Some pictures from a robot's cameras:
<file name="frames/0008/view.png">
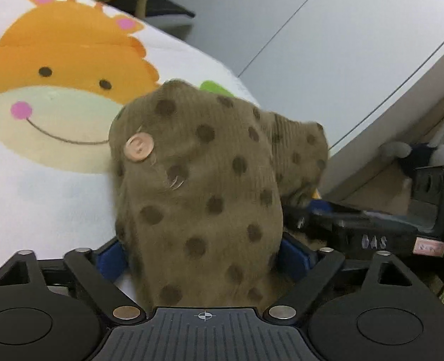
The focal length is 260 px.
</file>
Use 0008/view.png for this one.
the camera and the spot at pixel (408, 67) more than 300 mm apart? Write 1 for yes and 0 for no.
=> 1
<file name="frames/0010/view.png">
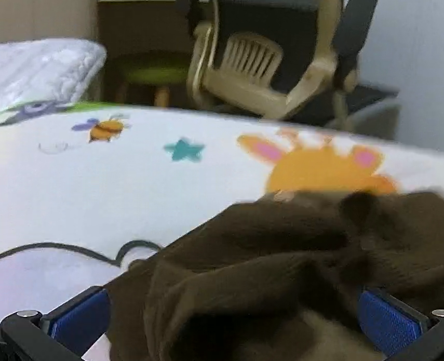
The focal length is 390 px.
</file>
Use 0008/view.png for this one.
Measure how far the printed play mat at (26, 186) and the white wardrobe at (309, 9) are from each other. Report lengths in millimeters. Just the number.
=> 769
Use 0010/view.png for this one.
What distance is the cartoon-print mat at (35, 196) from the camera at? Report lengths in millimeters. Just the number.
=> 329
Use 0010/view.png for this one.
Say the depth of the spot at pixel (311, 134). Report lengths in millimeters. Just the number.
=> 467
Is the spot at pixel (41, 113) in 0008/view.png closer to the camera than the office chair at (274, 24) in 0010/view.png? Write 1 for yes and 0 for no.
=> 1
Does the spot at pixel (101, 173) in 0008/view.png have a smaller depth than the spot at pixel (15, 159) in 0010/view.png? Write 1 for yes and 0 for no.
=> 1
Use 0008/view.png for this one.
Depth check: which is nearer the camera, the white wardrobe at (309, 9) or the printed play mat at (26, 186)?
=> printed play mat
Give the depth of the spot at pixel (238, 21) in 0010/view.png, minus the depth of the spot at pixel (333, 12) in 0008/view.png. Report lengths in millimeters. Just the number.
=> 425
